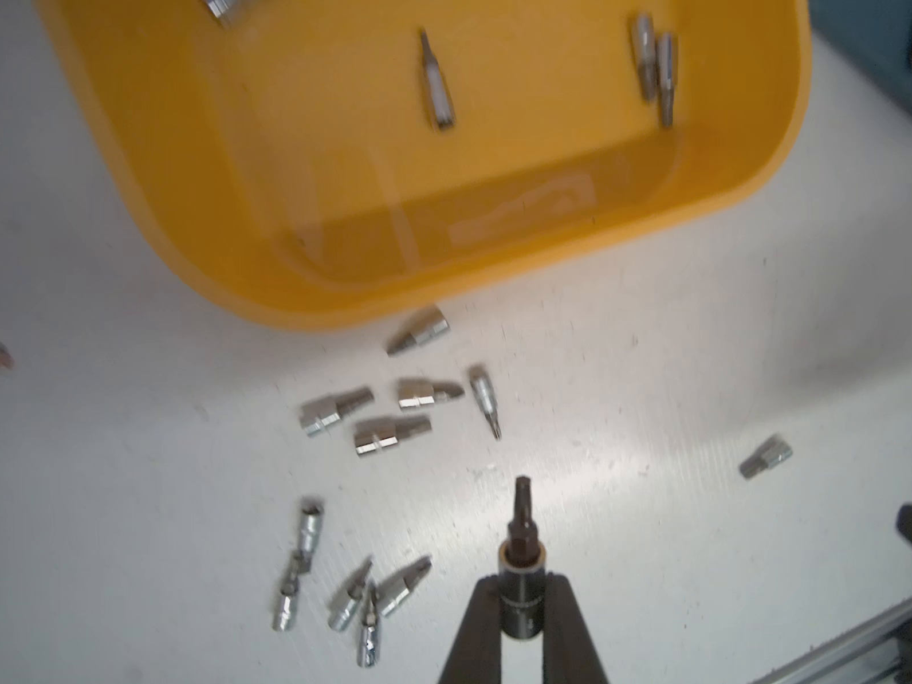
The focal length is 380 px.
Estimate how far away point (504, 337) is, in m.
0.21
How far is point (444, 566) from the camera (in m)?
0.22
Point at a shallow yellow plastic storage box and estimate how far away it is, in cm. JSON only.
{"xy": [323, 213], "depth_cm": 18.0}
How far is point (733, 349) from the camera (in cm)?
24.2
